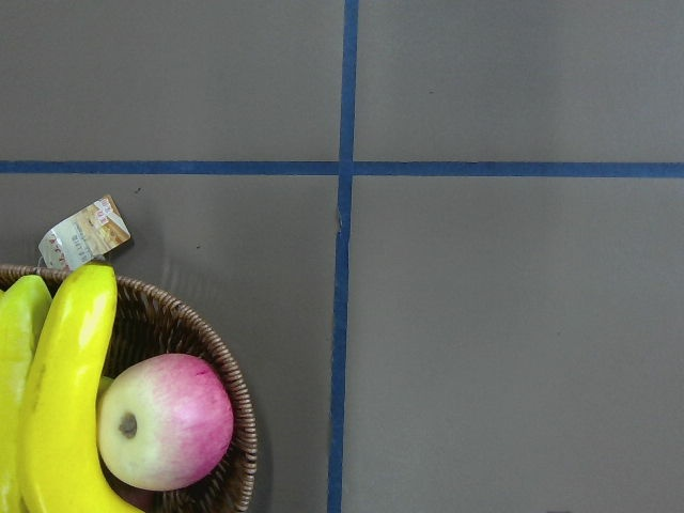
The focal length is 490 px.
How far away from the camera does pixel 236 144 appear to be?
367 millimetres

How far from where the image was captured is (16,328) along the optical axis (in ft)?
0.988

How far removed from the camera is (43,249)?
15.01 inches

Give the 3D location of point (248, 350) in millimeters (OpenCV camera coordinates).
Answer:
(-70, 70, 364)

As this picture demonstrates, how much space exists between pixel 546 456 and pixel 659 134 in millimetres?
231

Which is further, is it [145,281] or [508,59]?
[145,281]

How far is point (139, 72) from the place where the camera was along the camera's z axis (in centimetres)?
37.7

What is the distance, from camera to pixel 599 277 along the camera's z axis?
33.4cm

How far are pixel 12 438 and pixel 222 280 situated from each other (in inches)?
6.20

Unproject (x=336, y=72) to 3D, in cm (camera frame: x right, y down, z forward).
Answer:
(-0.5, -13.2, 35.8)

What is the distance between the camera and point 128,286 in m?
0.331

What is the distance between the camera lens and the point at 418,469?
1.140ft

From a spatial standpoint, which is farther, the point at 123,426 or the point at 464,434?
the point at 464,434

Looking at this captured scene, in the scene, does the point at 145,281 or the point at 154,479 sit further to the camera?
the point at 145,281

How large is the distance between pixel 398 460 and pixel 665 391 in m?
0.185

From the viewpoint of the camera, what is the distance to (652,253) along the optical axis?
330mm

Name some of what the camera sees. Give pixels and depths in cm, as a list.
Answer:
- pink-yellow apple (166,422): 28.0 cm

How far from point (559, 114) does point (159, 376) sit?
31.0 centimetres
